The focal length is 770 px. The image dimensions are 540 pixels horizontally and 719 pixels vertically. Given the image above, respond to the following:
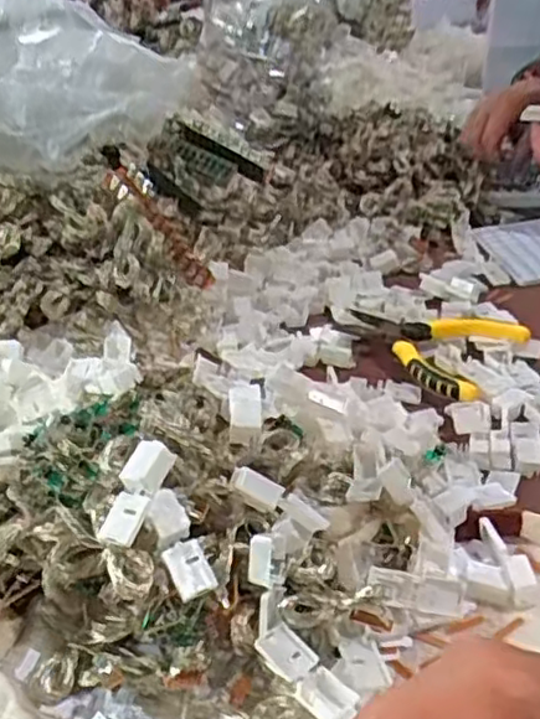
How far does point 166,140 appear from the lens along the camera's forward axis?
2.807 ft

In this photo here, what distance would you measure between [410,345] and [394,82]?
707 mm

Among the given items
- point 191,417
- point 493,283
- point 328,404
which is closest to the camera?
point 191,417

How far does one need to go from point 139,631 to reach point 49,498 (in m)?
0.084

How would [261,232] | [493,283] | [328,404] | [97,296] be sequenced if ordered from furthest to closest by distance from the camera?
[261,232] → [493,283] → [97,296] → [328,404]

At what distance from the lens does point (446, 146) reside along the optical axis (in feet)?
3.135

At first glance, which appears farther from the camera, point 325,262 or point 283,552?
point 325,262

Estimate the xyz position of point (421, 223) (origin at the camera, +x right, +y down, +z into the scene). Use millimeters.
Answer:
(156, -138, 842)

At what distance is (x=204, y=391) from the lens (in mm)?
467

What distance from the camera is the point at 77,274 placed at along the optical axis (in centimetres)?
63.9

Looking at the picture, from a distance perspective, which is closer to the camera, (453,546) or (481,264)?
(453,546)

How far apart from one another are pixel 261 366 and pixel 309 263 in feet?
0.729

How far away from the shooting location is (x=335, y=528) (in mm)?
447

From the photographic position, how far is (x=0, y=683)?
36.4cm

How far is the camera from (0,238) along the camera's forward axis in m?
0.633

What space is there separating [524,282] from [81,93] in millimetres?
432

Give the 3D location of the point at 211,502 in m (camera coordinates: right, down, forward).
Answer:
(-0.030, 0.074, 0.390)

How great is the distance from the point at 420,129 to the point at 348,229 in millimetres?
219

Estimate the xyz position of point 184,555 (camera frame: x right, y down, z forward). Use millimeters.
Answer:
(-42, 96, 365)

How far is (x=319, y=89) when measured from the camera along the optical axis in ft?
3.470

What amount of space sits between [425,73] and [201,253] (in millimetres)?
715

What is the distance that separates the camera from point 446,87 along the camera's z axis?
4.126 ft

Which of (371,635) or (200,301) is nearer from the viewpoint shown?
(371,635)
